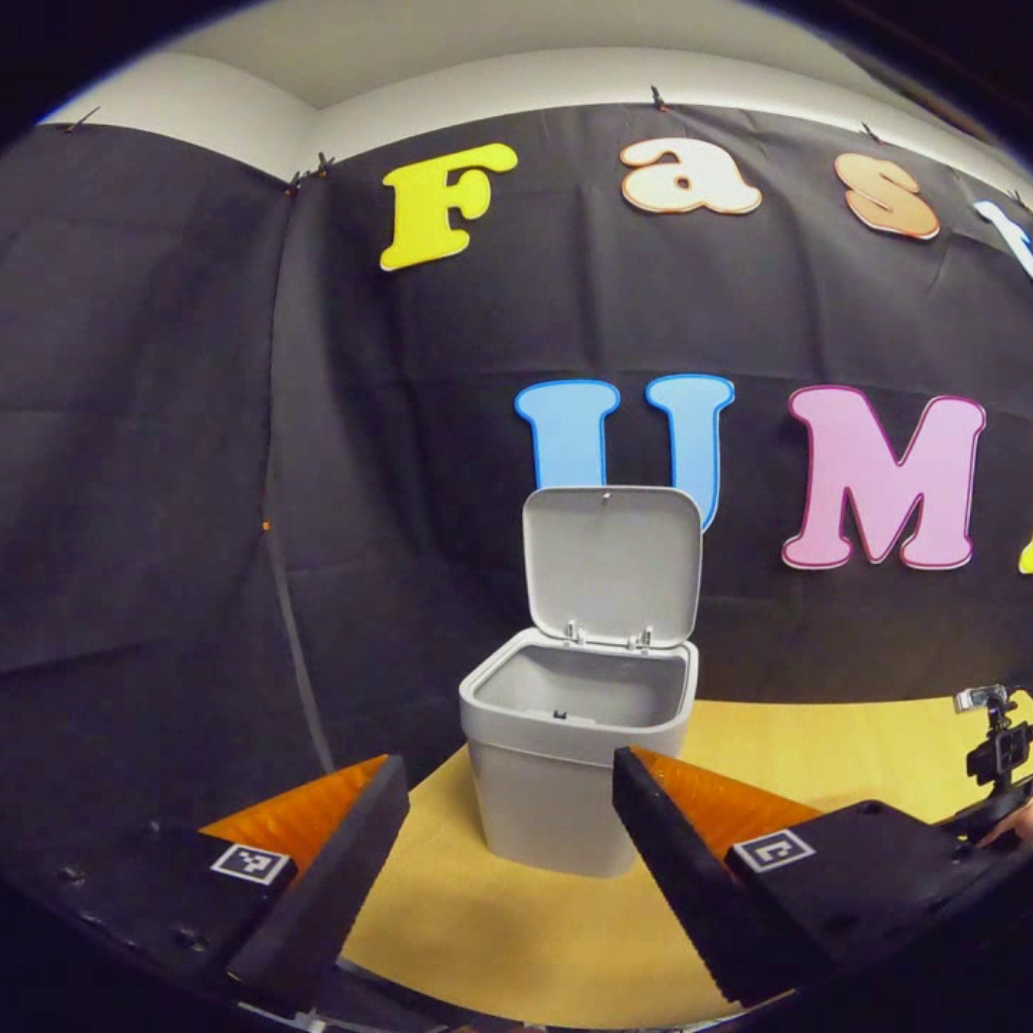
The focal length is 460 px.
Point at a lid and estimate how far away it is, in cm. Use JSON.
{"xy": [609, 535], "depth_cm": 48.1}
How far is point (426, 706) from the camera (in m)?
0.951
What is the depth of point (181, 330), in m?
0.521
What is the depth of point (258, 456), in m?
0.682
